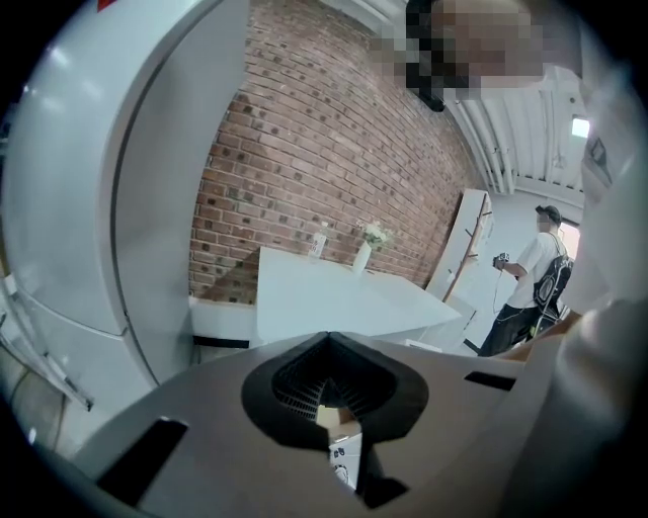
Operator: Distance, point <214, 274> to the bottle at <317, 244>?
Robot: 0.578 m
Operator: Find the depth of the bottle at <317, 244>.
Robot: 0.754 m
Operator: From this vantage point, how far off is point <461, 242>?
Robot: 1.294 m
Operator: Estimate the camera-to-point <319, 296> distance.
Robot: 0.499 m
